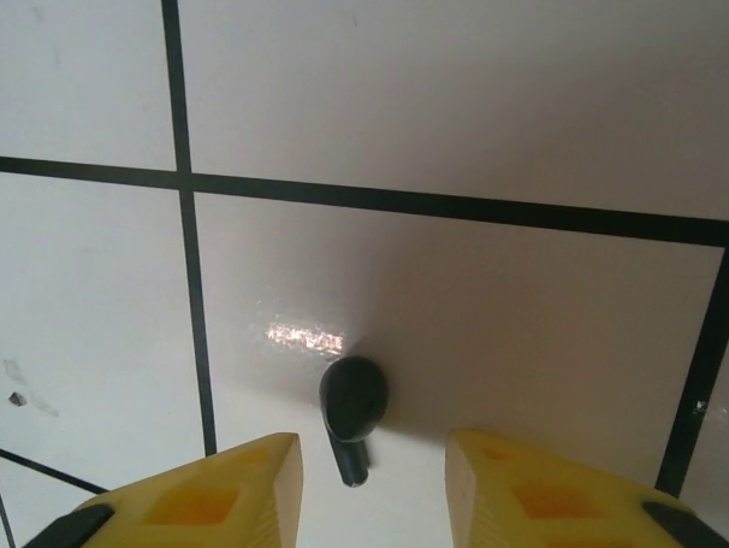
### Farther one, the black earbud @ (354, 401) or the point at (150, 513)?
the black earbud @ (354, 401)

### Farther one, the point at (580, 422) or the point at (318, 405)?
the point at (318, 405)

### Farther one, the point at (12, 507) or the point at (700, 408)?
the point at (12, 507)

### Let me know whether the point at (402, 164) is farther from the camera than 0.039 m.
yes

